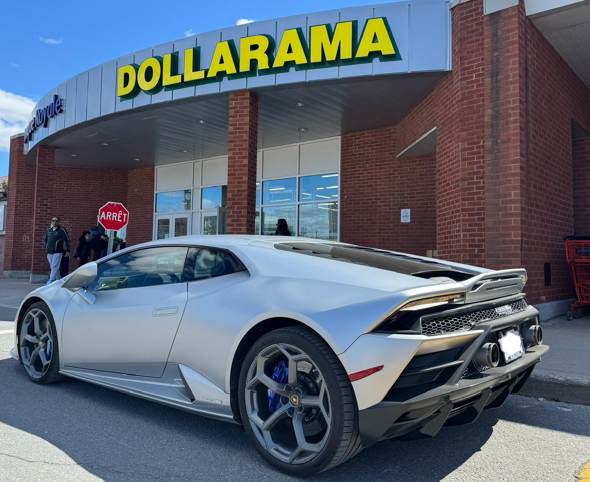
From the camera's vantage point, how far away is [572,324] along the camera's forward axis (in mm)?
7391

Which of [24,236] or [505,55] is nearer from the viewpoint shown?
[505,55]

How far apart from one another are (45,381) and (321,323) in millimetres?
2956

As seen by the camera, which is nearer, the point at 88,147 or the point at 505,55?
the point at 505,55

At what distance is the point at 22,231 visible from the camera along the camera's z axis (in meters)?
17.8

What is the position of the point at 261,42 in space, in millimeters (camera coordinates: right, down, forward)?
(-617, -3689, 9055)

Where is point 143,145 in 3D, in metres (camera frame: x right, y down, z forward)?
(-4.56, -2.86, 14.65)

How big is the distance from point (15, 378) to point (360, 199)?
9.11 metres

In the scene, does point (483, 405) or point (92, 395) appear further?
point (92, 395)

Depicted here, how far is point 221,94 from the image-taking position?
9641mm

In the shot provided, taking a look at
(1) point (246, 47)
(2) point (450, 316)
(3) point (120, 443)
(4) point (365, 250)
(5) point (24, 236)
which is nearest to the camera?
(2) point (450, 316)

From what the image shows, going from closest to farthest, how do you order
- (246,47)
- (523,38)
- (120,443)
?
(120,443) → (523,38) → (246,47)

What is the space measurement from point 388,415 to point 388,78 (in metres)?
7.45

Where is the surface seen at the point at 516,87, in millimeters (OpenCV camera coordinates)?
(3328, -2313, 7332)

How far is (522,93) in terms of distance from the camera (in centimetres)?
742

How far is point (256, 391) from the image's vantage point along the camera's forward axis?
279 centimetres

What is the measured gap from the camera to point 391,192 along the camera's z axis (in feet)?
38.6

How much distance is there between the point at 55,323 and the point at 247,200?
568cm

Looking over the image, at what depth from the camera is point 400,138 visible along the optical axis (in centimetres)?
1136

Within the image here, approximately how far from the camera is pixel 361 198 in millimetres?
12219

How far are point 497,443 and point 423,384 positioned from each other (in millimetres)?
1095

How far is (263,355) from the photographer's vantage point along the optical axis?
2721 millimetres

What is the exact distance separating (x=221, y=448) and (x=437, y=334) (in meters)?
1.49
